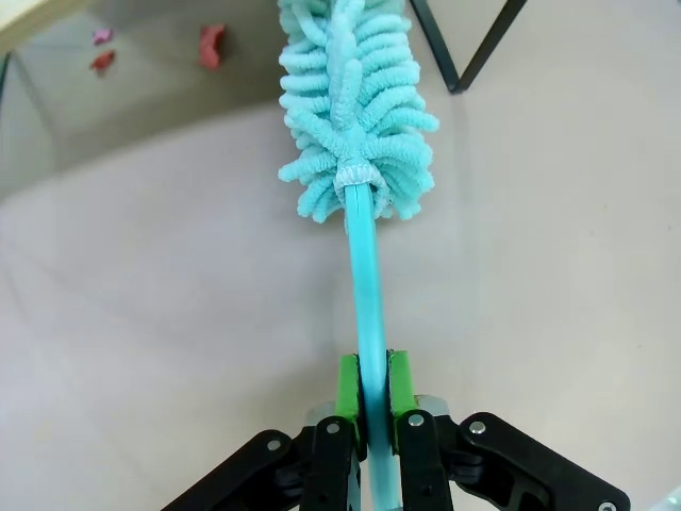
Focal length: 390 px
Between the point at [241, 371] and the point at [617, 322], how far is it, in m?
approximately 0.274 m
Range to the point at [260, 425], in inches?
approximately 8.8 in
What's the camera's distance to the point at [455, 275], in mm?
approximately 237 mm
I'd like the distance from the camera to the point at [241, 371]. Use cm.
approximately 22.6 cm
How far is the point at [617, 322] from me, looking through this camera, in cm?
approximately 24.2 cm
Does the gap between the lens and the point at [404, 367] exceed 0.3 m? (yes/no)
no
